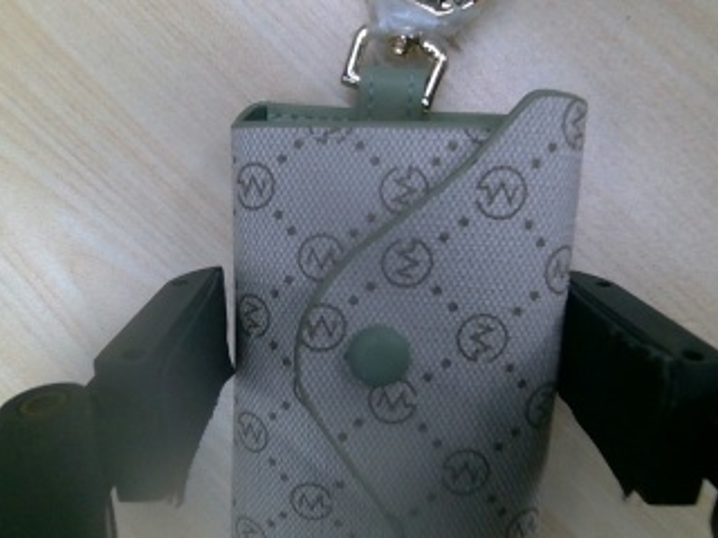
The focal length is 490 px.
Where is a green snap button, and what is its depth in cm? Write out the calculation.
Location: (378, 350)
Endpoints: (356, 334), (401, 378)
Apparent size = √((401 − 356)² + (378 − 334)²) = 63 px
Physical size ≈ 1.1 cm
Distance = focal length × physical size / apparent size = 490 × 1.1 / 63 = 8.6 cm
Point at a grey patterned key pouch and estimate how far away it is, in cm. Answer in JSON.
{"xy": [404, 207], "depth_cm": 8.2}
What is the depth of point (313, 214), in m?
0.087
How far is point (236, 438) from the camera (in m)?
0.100
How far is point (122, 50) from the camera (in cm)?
10.9
